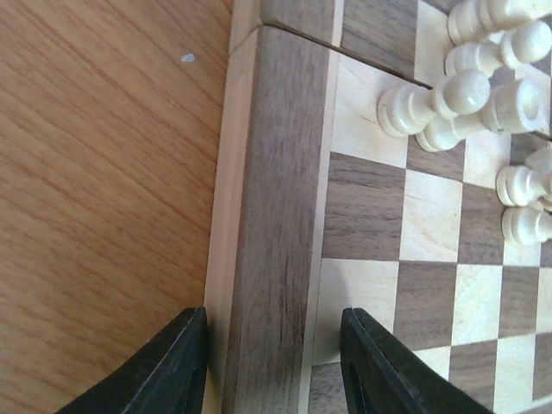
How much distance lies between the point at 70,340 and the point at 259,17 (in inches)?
3.74

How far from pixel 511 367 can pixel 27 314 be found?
17.4cm

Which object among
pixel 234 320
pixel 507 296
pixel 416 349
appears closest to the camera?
pixel 234 320

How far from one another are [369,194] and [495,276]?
0.242ft

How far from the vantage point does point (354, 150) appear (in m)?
0.100

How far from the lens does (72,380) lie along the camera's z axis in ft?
0.281

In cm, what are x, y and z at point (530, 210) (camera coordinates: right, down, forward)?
(10.2, 0.0, 13.2)

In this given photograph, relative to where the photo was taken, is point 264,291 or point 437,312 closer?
point 264,291

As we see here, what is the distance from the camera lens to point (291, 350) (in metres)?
0.087

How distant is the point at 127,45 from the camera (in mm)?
92

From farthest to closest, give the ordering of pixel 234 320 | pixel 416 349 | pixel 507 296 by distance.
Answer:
pixel 507 296 → pixel 416 349 → pixel 234 320

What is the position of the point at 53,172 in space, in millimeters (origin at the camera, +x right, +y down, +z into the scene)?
(-55, -9, 84)

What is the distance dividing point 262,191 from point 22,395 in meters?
0.076

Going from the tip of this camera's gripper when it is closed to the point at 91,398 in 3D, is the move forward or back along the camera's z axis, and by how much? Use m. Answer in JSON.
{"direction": "back", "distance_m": 0.043}

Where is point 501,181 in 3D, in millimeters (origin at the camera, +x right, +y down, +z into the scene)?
(91, -11, 133)

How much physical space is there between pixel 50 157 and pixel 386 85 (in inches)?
3.83

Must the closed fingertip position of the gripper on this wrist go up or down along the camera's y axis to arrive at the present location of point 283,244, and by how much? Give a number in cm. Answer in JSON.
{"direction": "up", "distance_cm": 2.5}

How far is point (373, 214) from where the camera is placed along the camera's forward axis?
0.103 metres

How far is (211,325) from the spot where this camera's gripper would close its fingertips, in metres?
0.018

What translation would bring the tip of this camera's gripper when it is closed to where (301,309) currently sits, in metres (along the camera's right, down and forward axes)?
(0.007, -0.008, -0.006)

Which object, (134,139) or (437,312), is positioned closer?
(134,139)

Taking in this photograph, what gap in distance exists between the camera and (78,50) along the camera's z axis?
8.6 cm

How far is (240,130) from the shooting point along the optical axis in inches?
3.45

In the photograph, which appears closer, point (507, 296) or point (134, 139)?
point (134, 139)

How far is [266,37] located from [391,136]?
4.9 centimetres

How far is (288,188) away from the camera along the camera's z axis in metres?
0.087

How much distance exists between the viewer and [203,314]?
9.1 centimetres
